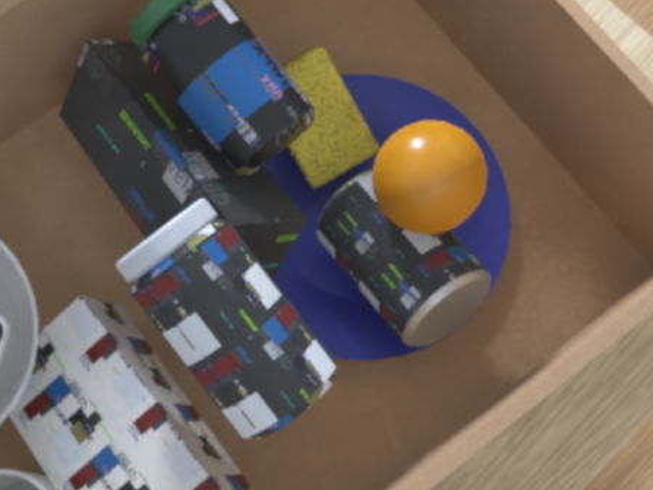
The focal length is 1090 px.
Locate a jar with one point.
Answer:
[220, 73]

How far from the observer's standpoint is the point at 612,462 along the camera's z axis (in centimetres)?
146.3

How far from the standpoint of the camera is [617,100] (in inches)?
28.22

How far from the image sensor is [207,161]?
2.328ft

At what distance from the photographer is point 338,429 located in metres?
0.793

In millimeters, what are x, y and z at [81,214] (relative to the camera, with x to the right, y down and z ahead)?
(-187, -23, 821)

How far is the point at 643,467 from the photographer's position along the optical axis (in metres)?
1.464

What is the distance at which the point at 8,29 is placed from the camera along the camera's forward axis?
0.699 metres

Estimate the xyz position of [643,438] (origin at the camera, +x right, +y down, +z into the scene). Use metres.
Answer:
(0.413, 0.253, 1.473)

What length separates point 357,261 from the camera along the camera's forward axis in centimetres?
74.9

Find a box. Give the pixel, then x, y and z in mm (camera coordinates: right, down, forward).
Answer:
(126, 446), at (-128, 130, 695)

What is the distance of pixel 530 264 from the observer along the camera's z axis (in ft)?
2.722
